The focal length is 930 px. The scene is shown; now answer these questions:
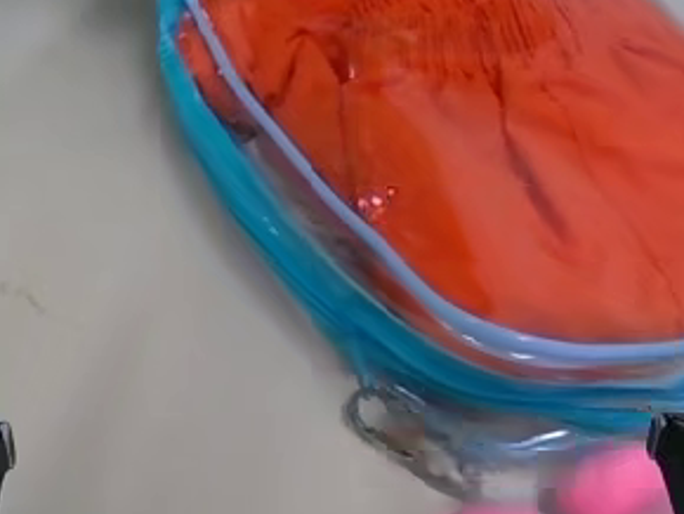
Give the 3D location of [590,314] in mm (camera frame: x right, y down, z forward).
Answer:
(63, 15, 241)

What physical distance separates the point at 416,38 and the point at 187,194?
0.089 metres

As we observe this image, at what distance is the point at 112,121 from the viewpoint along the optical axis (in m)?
0.343

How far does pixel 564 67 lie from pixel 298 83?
0.272 feet

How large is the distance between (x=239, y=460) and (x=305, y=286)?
0.052 m

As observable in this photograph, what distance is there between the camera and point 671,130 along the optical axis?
288mm

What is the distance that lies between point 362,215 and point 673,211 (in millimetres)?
87

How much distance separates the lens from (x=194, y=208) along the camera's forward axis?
0.312 metres

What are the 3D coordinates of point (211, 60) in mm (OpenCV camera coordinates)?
(-40, -59, 293)

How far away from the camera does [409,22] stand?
0.300m

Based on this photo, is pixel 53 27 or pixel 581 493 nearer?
pixel 581 493

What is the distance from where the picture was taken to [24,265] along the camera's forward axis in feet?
0.975

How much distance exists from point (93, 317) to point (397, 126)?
0.349 ft

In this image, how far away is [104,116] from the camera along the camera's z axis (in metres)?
0.345

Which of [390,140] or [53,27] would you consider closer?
[390,140]

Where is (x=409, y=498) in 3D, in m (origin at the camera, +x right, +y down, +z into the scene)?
(0.017, 0.062, 0.236)

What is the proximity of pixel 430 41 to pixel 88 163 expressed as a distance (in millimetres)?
124

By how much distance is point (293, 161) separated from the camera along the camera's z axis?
0.271 meters

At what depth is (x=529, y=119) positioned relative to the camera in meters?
0.282

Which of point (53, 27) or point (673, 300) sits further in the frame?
point (53, 27)

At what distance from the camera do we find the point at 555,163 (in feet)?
0.905
